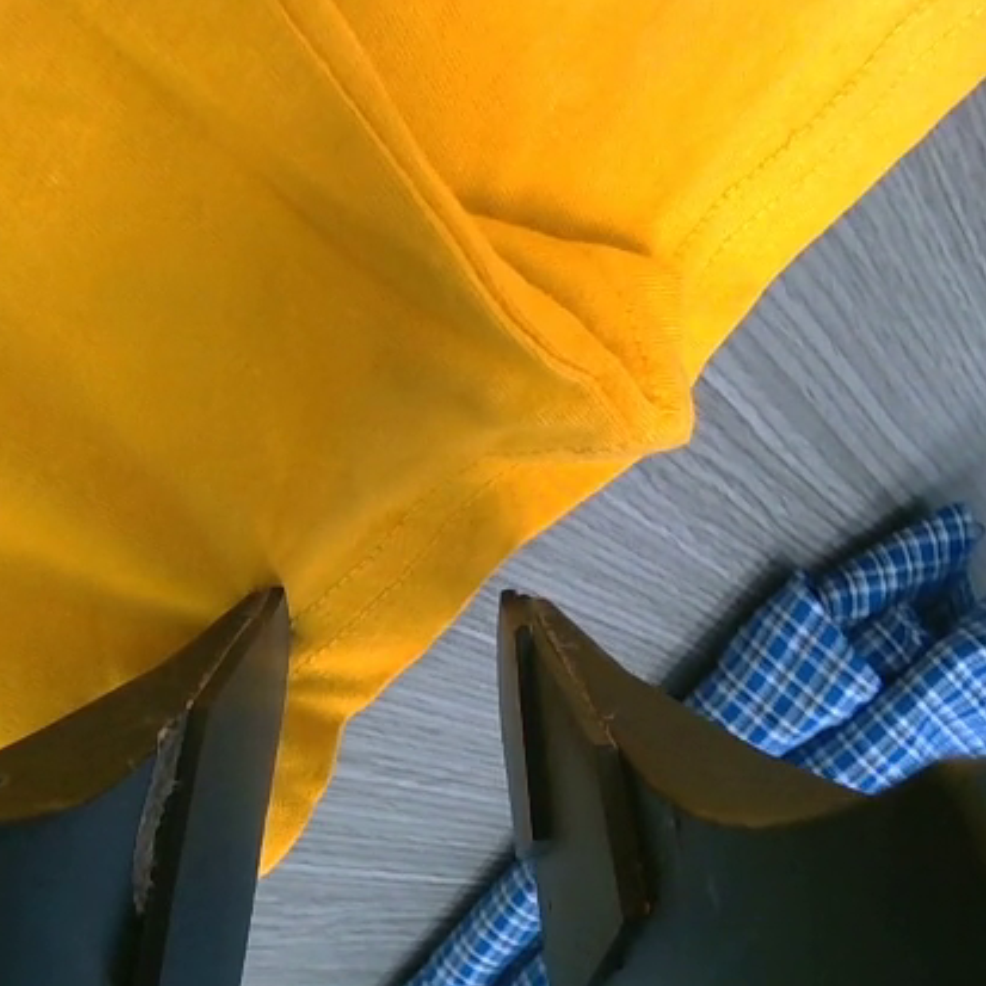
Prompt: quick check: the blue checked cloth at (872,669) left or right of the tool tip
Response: Right.

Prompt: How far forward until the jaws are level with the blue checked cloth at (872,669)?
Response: About 1.1 inches.

